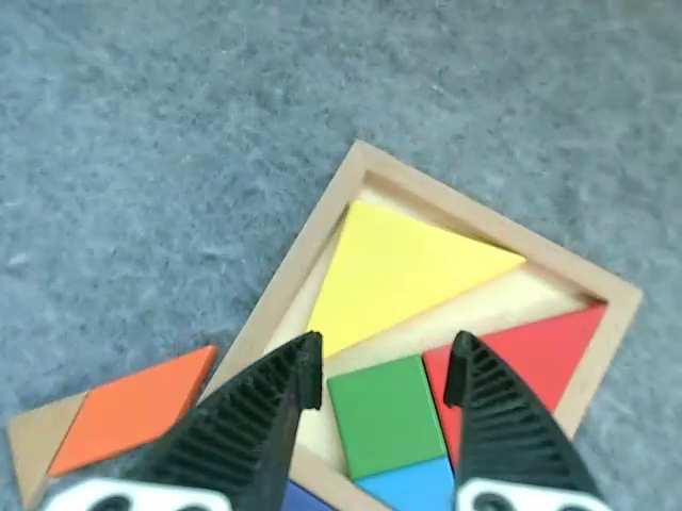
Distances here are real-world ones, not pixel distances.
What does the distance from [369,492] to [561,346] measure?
0.086 metres

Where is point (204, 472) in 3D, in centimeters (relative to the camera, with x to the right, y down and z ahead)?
(-2.5, 3.6, 7.9)

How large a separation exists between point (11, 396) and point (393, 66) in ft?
0.678

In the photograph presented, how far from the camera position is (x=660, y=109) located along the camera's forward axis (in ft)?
0.642

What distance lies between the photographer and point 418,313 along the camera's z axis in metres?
0.179

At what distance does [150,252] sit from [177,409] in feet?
0.210

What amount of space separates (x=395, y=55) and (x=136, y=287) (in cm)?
14.6

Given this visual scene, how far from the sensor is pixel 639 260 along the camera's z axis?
18.5cm

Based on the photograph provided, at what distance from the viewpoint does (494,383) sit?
104mm

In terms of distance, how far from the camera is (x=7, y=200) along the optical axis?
20.6cm

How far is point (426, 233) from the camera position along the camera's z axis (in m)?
0.184

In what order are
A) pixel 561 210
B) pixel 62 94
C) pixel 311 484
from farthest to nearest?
pixel 62 94 → pixel 561 210 → pixel 311 484

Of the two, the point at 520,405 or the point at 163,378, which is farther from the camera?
the point at 163,378

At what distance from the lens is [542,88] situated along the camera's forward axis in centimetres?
20.0

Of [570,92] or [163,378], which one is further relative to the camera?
[570,92]

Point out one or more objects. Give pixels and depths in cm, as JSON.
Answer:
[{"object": "yellow triangle", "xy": [399, 266], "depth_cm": 18.2}, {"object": "red triangle", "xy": [533, 346], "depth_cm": 17.4}, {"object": "green square", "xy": [385, 415], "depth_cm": 17.1}]

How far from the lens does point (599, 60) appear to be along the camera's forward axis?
7.93 inches

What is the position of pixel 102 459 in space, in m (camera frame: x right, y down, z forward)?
(-0.093, 0.075, 0.179)
